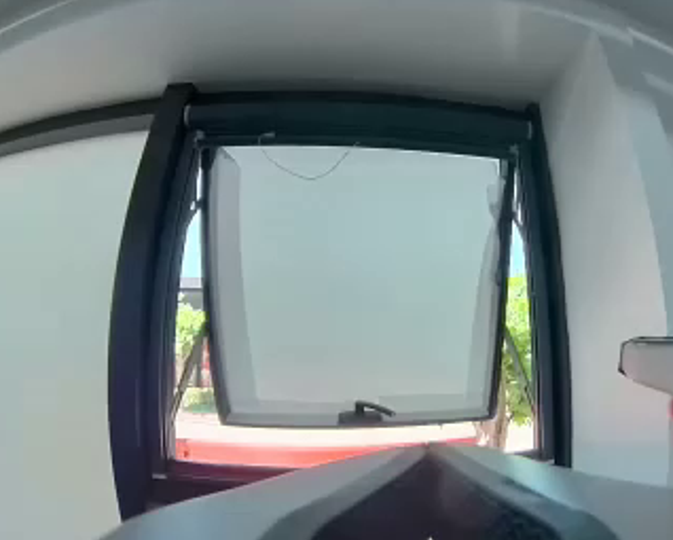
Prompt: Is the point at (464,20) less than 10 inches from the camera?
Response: No.

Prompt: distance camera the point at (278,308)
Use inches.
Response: 34.6 inches.

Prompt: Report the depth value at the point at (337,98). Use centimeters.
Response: 74.7 centimeters.

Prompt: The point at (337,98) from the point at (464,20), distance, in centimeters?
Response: 35.0 centimeters.

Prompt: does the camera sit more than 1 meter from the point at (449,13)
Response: No.

